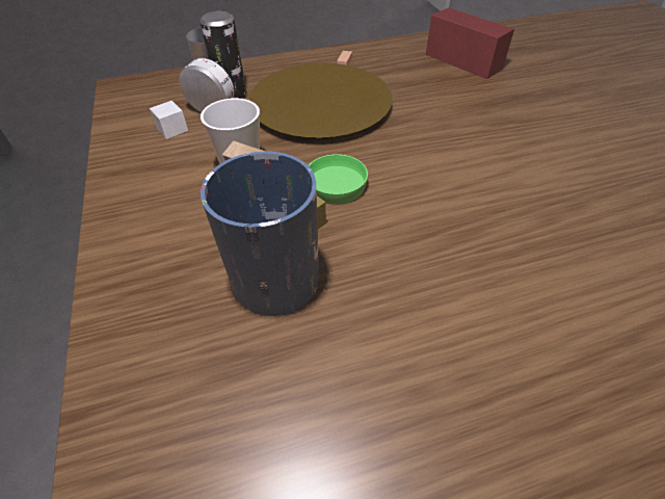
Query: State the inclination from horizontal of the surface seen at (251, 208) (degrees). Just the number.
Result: 89
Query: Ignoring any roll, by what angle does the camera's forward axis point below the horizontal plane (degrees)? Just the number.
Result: 49
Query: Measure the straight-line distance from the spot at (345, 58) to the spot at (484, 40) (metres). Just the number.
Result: 0.256
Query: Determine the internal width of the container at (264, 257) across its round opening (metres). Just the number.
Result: 0.098
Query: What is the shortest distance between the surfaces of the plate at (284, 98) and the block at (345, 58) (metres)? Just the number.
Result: 0.016
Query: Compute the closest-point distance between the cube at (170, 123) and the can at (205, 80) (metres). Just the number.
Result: 0.029
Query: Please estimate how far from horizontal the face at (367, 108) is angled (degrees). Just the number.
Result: 16
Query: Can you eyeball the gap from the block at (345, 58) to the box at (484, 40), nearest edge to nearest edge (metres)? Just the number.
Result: 0.151
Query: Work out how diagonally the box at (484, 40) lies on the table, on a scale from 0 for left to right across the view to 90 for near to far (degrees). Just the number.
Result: 46
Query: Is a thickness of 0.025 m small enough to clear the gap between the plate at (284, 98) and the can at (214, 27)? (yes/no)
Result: no
